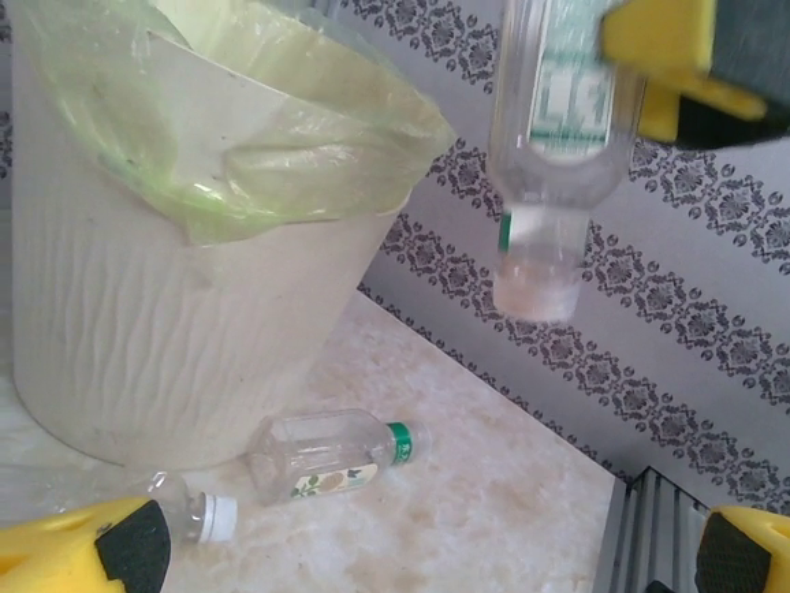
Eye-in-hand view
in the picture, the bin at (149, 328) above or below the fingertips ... above
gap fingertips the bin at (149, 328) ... 0.28 meters
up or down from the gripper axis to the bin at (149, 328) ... down
